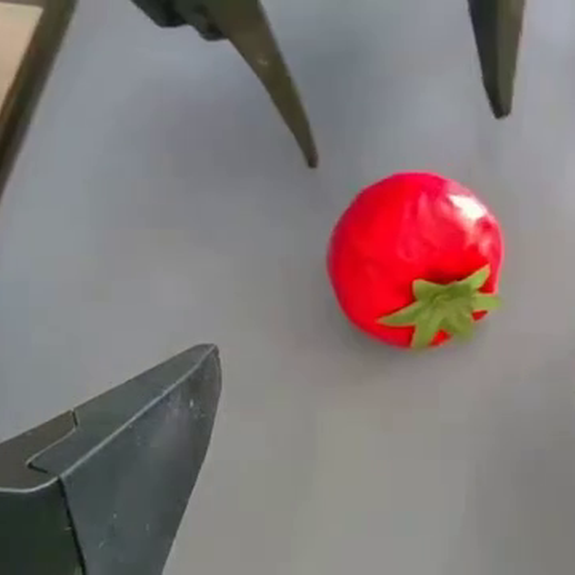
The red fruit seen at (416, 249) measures 0.064 m across.
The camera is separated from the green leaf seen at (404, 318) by 0.192 m.
